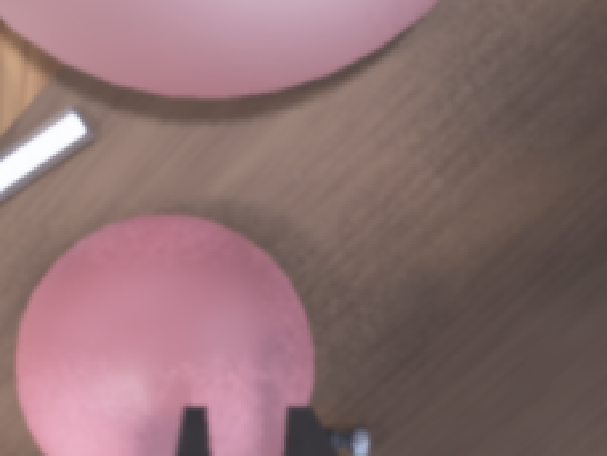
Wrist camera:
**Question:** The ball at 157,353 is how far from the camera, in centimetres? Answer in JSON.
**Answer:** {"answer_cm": 13.0}

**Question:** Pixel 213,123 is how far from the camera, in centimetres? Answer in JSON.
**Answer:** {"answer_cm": 17.9}

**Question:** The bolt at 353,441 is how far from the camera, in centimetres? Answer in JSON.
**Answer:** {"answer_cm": 18.9}

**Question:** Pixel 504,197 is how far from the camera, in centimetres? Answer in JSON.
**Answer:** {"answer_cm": 18.8}

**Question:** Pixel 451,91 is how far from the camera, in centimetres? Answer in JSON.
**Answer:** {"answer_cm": 18.3}

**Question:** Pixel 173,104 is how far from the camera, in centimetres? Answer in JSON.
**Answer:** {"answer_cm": 17.7}

